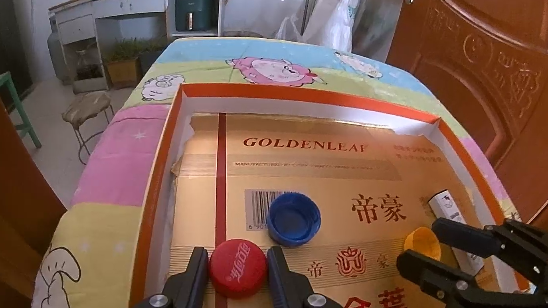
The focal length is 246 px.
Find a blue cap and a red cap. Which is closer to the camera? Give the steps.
Blue cap: at (294, 218), depth ≈ 13.9 cm
Red cap: at (238, 268), depth ≈ 11.4 cm
Comparison: 11.4 < 13.9
Answer: red cap
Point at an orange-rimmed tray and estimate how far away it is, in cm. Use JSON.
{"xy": [162, 167], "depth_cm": 14.6}
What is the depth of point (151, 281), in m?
0.111
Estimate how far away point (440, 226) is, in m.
0.133
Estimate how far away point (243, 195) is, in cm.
15.4
